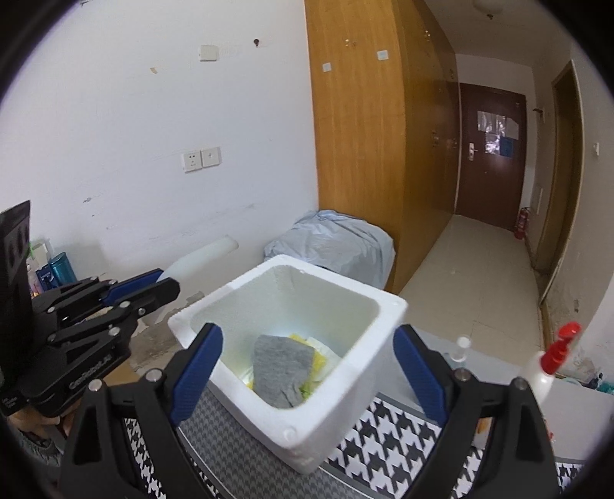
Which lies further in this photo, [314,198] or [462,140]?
[462,140]

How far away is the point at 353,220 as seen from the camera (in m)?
1.37

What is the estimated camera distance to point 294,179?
4.363ft

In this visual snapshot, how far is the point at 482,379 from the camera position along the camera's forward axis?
0.842 ft

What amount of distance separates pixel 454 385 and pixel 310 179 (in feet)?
4.86

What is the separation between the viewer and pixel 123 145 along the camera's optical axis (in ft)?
1.98

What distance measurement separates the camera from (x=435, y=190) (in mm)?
1712

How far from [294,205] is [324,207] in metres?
0.25

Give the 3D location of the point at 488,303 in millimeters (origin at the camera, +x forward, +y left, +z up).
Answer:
(1384, -1387, -325)

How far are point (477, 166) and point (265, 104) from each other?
3.07 metres

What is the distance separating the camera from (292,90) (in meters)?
1.08

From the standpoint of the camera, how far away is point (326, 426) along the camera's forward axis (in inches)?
5.32

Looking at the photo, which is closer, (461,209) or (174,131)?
(174,131)

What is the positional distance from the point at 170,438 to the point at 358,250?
1.15 meters

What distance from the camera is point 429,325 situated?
4.331ft

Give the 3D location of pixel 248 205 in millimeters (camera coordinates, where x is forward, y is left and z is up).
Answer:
(1154, 301, 285)

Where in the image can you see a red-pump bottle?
[548, 364]

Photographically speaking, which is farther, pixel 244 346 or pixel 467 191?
pixel 467 191

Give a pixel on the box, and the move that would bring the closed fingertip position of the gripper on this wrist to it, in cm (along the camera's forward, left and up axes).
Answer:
(345, 388), offset (1.2, -2.5, -5.0)

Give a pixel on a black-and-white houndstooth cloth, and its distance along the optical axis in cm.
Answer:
[388,433], 22.6 cm

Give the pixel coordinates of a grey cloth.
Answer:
[283, 367]
